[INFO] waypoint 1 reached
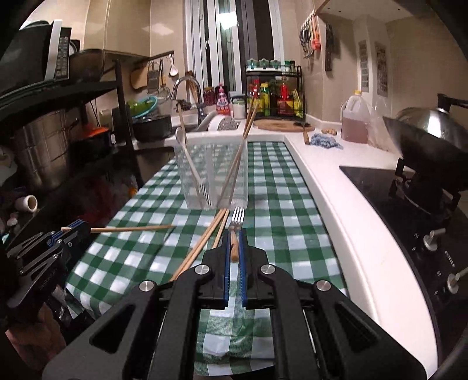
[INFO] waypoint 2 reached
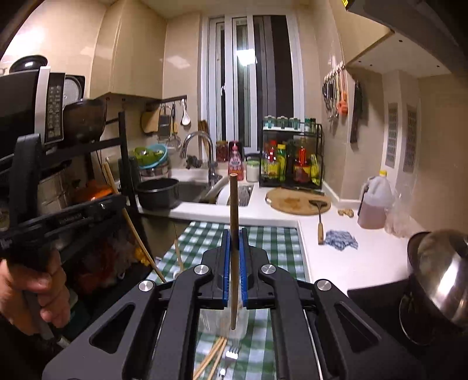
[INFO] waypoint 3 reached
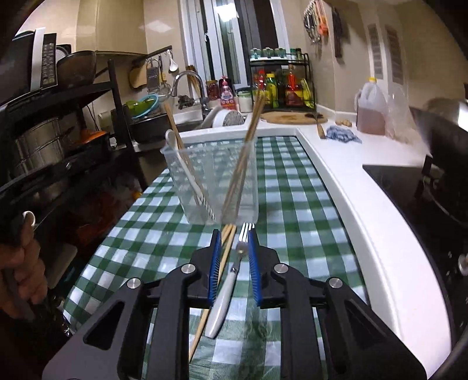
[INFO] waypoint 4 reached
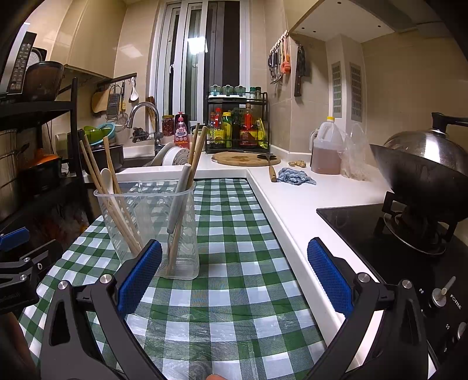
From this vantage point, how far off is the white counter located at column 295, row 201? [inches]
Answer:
16.8 in
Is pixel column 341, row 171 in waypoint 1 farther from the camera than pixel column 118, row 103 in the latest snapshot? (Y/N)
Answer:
N
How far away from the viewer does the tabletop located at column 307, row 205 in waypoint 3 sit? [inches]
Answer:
13.6 in
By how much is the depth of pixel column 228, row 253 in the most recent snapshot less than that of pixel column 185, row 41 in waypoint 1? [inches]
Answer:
28.1 in
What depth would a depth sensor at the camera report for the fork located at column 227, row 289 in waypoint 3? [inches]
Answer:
8.2 in
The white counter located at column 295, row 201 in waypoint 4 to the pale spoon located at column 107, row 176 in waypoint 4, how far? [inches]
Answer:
15.9 in
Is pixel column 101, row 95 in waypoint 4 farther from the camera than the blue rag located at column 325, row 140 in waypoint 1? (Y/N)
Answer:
Y
